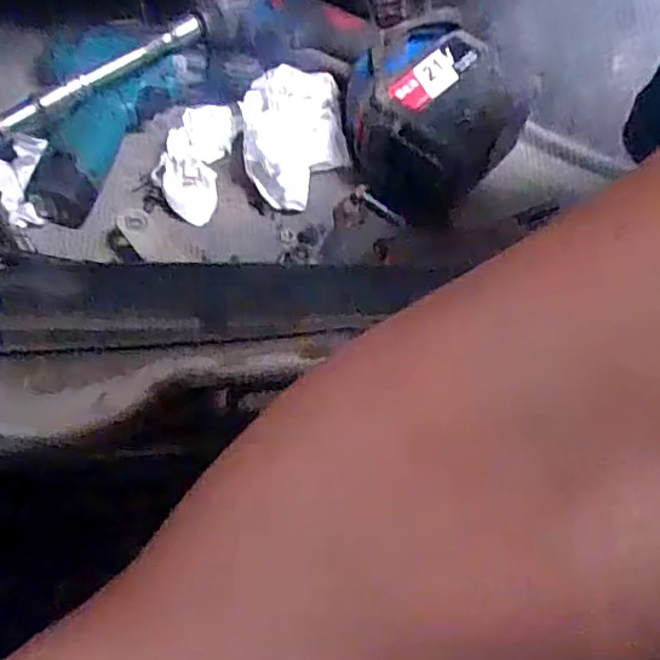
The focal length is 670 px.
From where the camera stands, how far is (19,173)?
49.7 cm

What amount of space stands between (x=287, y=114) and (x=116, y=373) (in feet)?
1.153

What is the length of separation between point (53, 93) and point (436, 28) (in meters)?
0.280

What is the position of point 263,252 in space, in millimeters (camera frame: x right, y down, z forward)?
(-50, -59, 507)

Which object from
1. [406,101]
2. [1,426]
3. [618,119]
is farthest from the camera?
[618,119]

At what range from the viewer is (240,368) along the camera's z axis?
0.734 ft

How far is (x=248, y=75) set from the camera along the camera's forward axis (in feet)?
1.784

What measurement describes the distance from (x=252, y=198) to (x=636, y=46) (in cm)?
31.6

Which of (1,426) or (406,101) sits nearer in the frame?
(1,426)

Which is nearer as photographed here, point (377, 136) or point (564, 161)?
point (377, 136)

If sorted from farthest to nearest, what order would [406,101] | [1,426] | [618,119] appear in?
[618,119], [406,101], [1,426]

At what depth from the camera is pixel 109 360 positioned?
21.8 centimetres

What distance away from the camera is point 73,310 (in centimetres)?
22.5

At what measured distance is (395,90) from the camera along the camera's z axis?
46.6cm

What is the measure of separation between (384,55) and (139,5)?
21.0 centimetres

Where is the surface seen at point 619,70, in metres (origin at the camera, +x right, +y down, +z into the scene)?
(0.218, -0.196, 0.515)

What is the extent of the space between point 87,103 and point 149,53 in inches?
2.41

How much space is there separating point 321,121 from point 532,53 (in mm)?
162

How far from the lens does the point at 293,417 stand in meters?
0.174

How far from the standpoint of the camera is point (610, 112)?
0.523 meters

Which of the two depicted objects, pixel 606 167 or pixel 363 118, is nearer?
pixel 363 118

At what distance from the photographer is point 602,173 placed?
0.535 m

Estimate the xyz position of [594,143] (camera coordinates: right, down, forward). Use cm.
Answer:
(20.5, -14.5, 52.9)
